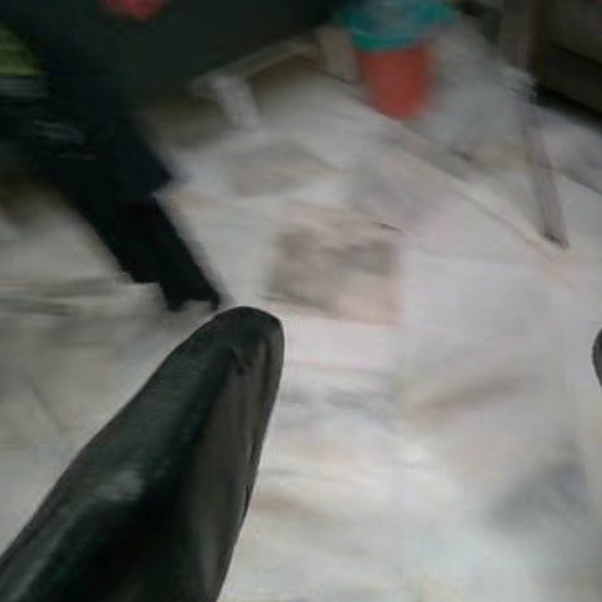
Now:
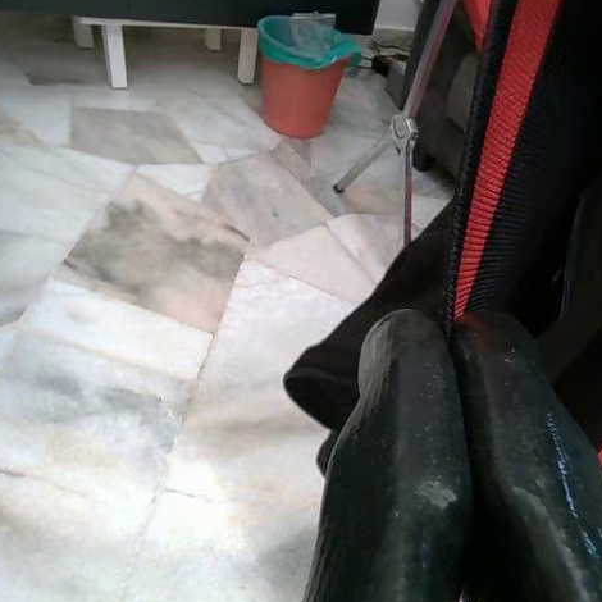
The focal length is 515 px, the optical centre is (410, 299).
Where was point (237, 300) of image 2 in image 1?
[406, 289]
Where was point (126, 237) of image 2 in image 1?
[303, 261]
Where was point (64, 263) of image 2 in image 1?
[266, 298]
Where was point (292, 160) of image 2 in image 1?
[414, 142]
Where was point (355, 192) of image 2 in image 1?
[482, 153]
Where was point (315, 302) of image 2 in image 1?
[474, 272]
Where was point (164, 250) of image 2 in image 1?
[333, 263]
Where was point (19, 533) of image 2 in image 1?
[312, 516]
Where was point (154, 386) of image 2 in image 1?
[366, 383]
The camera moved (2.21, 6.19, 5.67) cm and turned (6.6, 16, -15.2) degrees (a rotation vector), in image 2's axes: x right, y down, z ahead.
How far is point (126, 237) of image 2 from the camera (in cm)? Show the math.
Match in image 1: (303, 261)
Lens distortion: small
With the camera's turn undone = (303, 261) rotated by (-6.6, -16, 15.2) degrees = (150, 270)
Shift in y = 270 − 237 = 33 px
Pixels from centre = 270 − 299 = -29 px
Depth = (focal length × move down − pixels from centre × move ahead) / shift = (515 × 6.19 − (-29) × 5.67) / 33 = (3187.85 − (-164.43)) / 33 = 3352.28 / 33 = 101.6 cm
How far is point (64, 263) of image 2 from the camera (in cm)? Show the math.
Match in image 1: (266, 298)
Lens distortion: small
With the camera's turn undone = (266, 298) rotated by (-6.6, -16, 15.2) degrees = (92, 297)
Shift in y = 297 − 263 = 34 px
Pixels from centre = 297 − 299 = -2 px
Depth = (focal length × move down − pixels from centre × move ahead) / shift = (515 × 6.19 − (-2) × 5.67) / 34 = (3187.85 − (-11.34)) / 34 = 3199.19 / 34 = 94.1 cm
